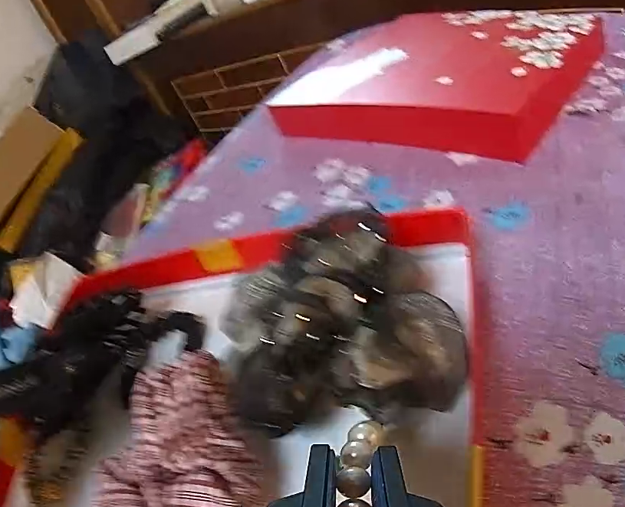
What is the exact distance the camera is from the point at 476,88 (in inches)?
11.68

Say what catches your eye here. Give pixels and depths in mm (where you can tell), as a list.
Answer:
- grey-brown scrunchie (347, 322): 156 mm
- box (474, 345): 161 mm
- pearl bracelet (359, 498)

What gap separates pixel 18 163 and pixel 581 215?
1036 mm

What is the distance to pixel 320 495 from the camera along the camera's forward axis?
0.09 m

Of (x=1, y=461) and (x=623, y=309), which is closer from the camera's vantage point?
(x=623, y=309)

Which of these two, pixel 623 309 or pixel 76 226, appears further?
pixel 76 226

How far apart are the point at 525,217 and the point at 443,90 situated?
4.80 inches

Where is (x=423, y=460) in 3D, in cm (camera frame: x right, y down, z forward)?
(4.0, 7.5, 15.6)

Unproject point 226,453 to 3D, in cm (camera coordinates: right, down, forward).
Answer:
(-3.1, 6.9, 15.2)

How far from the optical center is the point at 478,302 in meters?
0.21

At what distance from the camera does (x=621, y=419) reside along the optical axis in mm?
139

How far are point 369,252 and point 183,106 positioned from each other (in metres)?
1.11

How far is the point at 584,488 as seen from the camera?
0.13m

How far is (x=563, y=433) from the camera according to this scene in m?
0.14

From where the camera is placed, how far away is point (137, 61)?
1113 mm

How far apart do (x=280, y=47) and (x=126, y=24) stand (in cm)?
53.1

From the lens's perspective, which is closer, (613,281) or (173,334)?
(613,281)

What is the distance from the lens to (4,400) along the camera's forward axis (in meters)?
0.15
